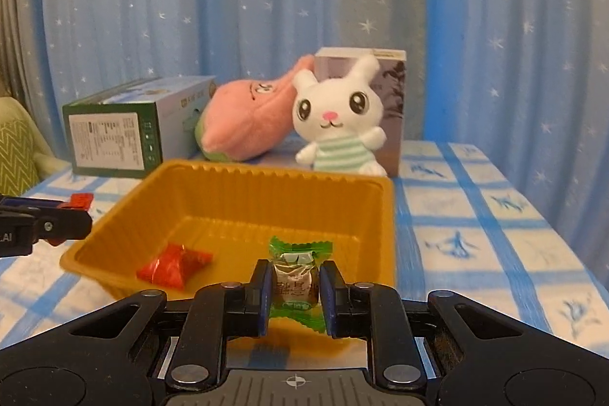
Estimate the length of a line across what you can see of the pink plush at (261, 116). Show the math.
Actual span ≈ 12.4 cm
Endpoints: (248, 79), (272, 147)
Span in pixels = √((272 − 248)² + (147 − 79)²) = 72 px
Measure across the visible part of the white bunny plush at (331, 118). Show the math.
Actual span ≈ 12.1 cm
Endpoints: (293, 122), (382, 114)
Span in pixels = √((382 − 293)² + (122 − 114)²) = 89 px
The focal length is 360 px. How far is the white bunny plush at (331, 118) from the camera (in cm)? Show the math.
Depth = focal length × actual span ÷ span in pixels = 360 × 12.1 ÷ 89 = 48.9 cm
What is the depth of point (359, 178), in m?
0.383
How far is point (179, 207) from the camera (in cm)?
42.9
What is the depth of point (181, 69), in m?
0.858
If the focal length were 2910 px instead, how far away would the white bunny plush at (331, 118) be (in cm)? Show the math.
Depth = focal length × actual span ÷ span in pixels = 2910 × 12.1 ÷ 89 = 395.6 cm
